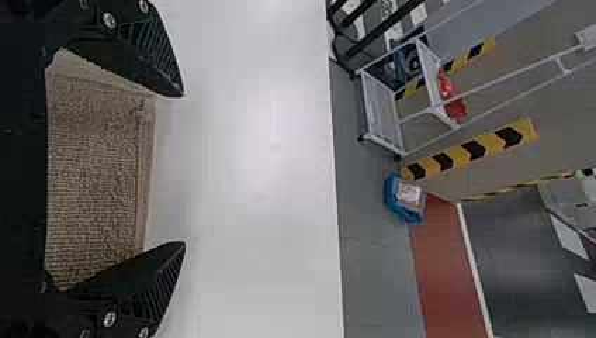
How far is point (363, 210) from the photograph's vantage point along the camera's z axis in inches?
67.22

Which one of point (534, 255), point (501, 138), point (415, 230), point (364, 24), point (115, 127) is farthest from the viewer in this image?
point (534, 255)

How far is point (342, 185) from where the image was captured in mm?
1673

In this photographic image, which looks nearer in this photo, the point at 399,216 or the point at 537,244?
the point at 399,216

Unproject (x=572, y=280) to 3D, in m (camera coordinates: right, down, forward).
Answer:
(3.872, 1.621, 4.342)

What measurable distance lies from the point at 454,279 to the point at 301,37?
224.2cm

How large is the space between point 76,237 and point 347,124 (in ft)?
5.95

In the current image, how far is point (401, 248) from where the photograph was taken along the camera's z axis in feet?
5.99

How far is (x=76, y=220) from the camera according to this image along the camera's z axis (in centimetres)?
17.4

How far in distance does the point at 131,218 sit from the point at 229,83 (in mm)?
155

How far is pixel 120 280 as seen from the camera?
147 mm

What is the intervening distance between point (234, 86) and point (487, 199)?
11.631 feet

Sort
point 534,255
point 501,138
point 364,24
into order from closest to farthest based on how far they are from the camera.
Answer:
point 501,138 < point 364,24 < point 534,255

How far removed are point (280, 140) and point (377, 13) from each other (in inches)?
119.92

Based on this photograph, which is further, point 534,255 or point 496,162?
point 534,255

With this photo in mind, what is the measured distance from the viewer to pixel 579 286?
452.4 cm

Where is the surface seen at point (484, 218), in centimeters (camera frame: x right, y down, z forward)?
(175.2, 49.4, 292.2)

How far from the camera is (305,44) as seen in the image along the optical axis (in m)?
0.40

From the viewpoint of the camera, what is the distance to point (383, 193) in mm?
1906

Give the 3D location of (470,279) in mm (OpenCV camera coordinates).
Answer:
(1262, 841, 2280)

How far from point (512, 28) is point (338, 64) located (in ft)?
3.48

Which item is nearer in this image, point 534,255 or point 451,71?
point 451,71

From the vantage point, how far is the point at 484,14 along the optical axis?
195.8 cm
